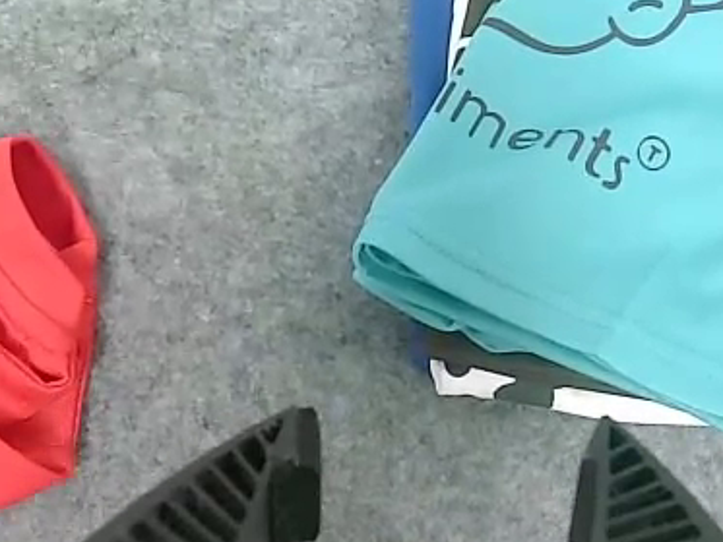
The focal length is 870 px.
**Question:** What is the depth value of the teal shirt at x=652, y=157?
A. 19.3 centimetres
B. 29.1 centimetres
**Answer:** B.

**Question:** What is the depth value of the spot at x=377, y=206?
A. 27.8 centimetres
B. 51.4 centimetres
C. 15.0 centimetres
**Answer:** A.

**Question:** What is the depth value of the spot at x=49, y=436?
A. 16.7 centimetres
B. 47.3 centimetres
C. 28.1 centimetres
**Answer:** C.

